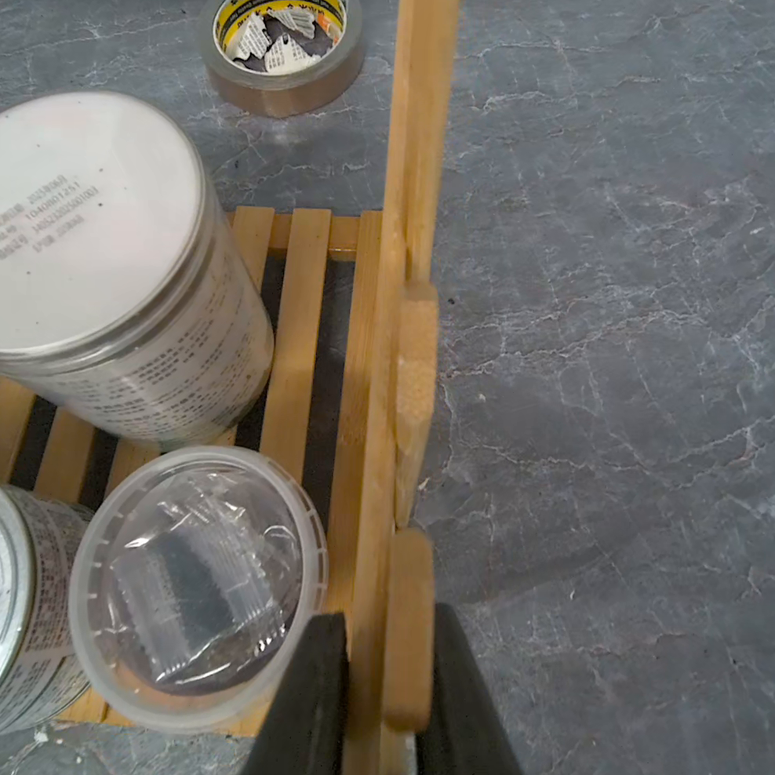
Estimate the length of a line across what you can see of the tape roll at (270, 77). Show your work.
Actual size ≈ 10.1 cm
Edge pixels: (203, 61), (362, 19)
Size in the image = √((362 − 203)² + (61 − 19)²) = 164 px
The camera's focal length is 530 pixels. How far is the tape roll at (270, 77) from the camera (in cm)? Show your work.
Depth = focal length × actual size ÷ size in the image = 530 × 10.1 ÷ 164 = 32.6 cm
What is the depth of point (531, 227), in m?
0.290
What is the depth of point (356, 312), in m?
0.256
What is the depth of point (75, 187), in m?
0.154
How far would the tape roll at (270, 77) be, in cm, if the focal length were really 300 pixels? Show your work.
Depth = focal length × actual size ÷ size in the image = 300 × 10.1 ÷ 164 = 18.5 cm
